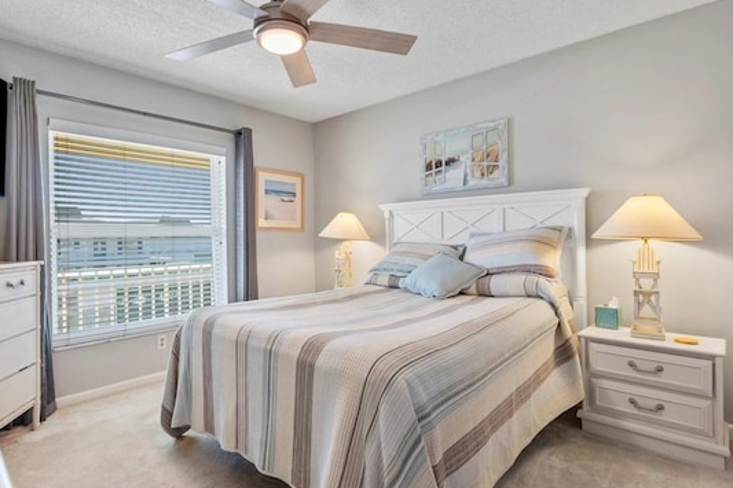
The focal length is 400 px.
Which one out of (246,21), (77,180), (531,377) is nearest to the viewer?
(531,377)

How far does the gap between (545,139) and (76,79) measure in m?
3.57

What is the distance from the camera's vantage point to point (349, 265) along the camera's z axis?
4163 millimetres

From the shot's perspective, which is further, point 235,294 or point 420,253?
point 235,294

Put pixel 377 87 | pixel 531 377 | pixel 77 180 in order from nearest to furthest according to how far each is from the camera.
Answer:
pixel 531 377, pixel 77 180, pixel 377 87

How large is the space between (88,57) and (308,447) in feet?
10.2

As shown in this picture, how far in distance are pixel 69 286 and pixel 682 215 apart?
13.9 ft

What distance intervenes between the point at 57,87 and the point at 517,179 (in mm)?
3550

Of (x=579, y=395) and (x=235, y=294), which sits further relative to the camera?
(x=235, y=294)

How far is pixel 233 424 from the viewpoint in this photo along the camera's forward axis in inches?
73.7

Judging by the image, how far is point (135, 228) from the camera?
3.23 m

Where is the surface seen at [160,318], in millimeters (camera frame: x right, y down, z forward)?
(-1810, 645, 3398)

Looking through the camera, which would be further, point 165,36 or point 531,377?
point 165,36

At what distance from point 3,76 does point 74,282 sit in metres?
1.49

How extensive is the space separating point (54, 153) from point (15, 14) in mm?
940

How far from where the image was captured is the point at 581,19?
2533 mm

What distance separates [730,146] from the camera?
2.40 metres

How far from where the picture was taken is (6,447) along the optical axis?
2.21 m

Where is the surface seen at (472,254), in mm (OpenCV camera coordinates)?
(779, 76, 2993)

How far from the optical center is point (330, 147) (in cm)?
452

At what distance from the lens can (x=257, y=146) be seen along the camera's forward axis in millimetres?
4086

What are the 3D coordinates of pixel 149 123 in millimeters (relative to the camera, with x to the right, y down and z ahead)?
(-1859, -1036, 3252)

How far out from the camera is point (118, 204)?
3.13m
